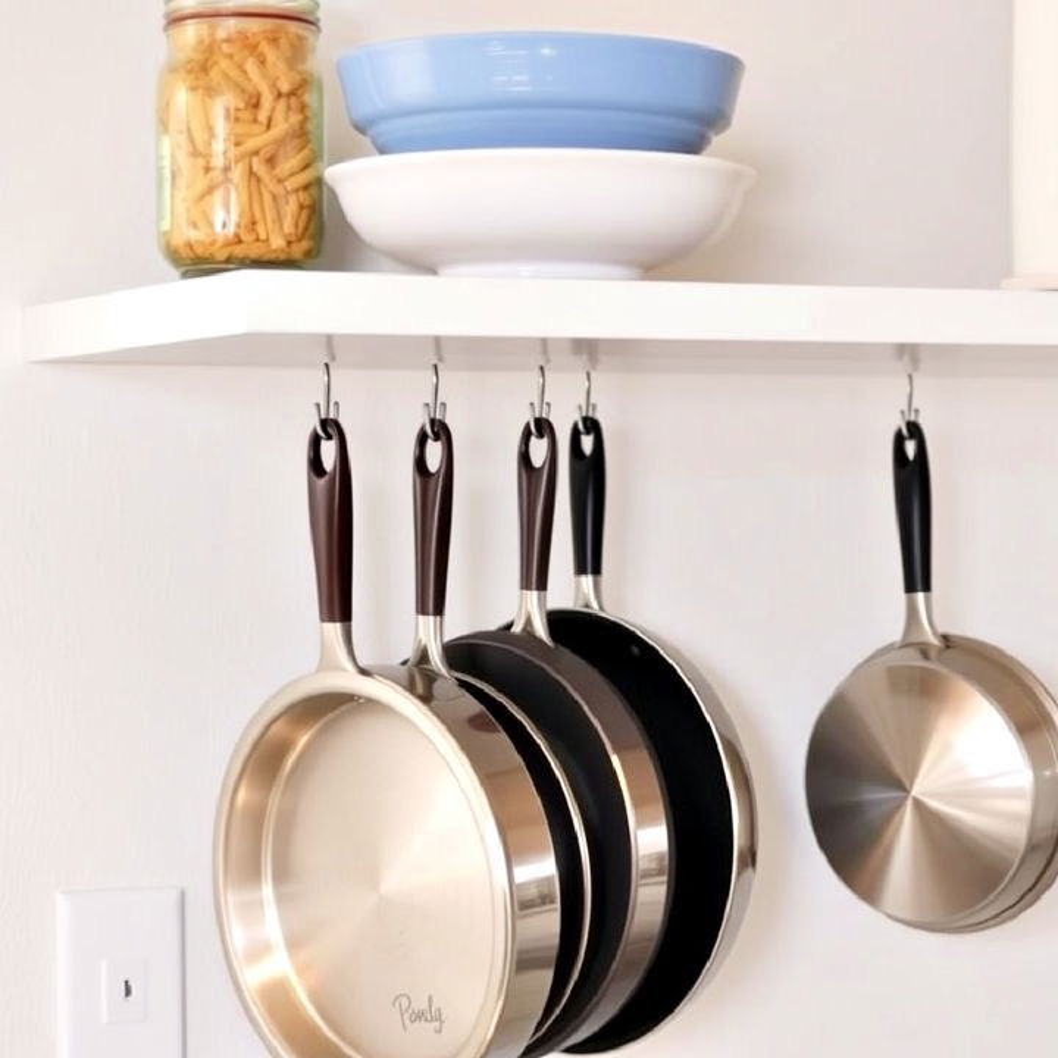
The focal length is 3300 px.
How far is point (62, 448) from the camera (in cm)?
217.2
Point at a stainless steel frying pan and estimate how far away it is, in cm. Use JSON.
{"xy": [382, 851], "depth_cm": 212.3}
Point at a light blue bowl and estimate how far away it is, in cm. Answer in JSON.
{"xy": [538, 91], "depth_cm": 195.8}
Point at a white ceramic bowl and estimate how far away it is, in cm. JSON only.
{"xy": [538, 210], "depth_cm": 195.3}
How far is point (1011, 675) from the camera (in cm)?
229.0
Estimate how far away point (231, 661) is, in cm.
221.4
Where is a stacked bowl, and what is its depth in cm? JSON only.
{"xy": [538, 153], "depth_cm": 193.4}
